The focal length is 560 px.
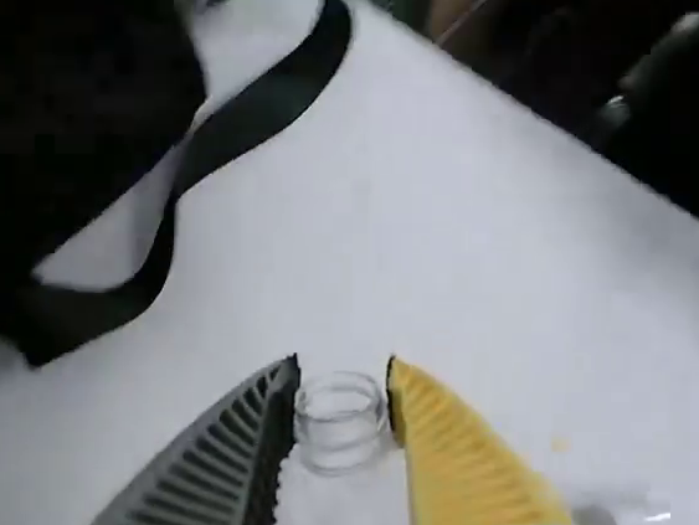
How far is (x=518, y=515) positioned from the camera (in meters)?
0.08

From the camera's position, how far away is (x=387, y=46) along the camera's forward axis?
0.48 meters

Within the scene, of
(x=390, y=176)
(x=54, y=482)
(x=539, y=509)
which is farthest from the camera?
(x=390, y=176)

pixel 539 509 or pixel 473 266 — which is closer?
pixel 539 509

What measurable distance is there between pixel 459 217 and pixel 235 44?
0.718 feet

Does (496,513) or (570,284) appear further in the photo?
(570,284)

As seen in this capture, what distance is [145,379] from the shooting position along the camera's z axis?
318 millimetres

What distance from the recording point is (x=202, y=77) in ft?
1.32

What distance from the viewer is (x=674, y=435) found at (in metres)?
0.35

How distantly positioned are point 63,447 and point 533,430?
0.874 feet

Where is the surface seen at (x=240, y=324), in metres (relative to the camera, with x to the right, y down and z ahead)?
(-0.067, 0.038, 0.342)

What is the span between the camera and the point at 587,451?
1.117 feet

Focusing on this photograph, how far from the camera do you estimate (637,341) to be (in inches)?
15.12

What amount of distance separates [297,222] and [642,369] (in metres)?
0.25

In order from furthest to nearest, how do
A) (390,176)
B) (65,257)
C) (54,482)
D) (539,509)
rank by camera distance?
(390,176) → (65,257) → (54,482) → (539,509)

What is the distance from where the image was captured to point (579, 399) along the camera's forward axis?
356 mm

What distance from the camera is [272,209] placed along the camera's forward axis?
0.38 meters

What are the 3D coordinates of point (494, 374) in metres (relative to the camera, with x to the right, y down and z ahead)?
(0.092, 0.071, 0.355)

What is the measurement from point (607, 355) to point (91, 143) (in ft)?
1.17

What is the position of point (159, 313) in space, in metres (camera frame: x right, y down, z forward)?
(-0.114, 0.031, 0.336)

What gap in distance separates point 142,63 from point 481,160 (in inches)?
9.84

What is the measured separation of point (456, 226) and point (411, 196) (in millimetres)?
39

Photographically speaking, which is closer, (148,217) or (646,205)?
(148,217)
